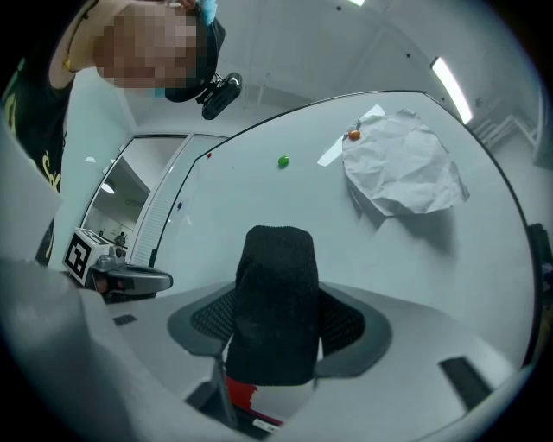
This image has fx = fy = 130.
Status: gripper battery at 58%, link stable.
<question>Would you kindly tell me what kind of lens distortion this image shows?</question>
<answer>Strong fisheye distortion</answer>
<question>What distance separates the surface at 291,336 from the camera?</question>
<answer>Around 7.6 cm.</answer>
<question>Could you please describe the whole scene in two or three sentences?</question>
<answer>A gripper with a black pad in the middle points towards a white board, where a crumpled white sheet hangs beside an orange magnet and a green magnet is stuck nearby. A person wearing a dark cap, with their face pixelated, leans in at the upper left. A doorway or window and a box with a black and white marker can be seen on the left.</answer>
<question>how much farther is the surface at 183,209 compared to the surface at 340,265</question>
<answer>Around 30.1 cm.</answer>
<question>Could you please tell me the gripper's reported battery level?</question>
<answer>The gripper's battery is reported at 58%.</answer>
<question>What is the true 3D distance from the green magnet at pixel 282,161 to the point at pixel 276,303?</question>
<answer>Around 30.0 cm.</answer>
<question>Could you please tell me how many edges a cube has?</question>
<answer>Twelve edges</answer>
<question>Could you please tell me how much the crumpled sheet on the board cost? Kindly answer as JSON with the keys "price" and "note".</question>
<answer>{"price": null, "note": "The price can't be told from the photo."}</answer>
